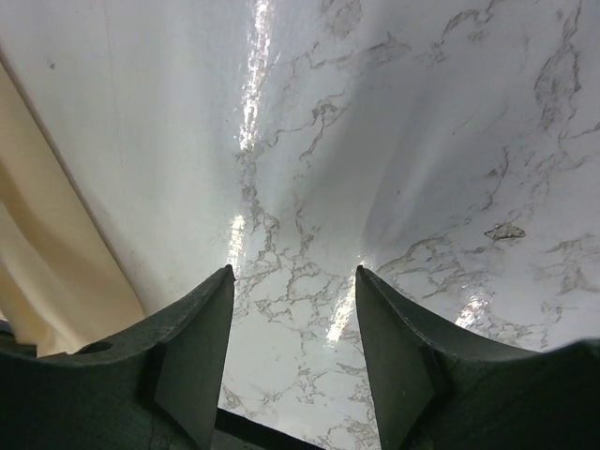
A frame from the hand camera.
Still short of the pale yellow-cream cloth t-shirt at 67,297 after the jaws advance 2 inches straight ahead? no
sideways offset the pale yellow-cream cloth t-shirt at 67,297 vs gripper left 0.13 meters
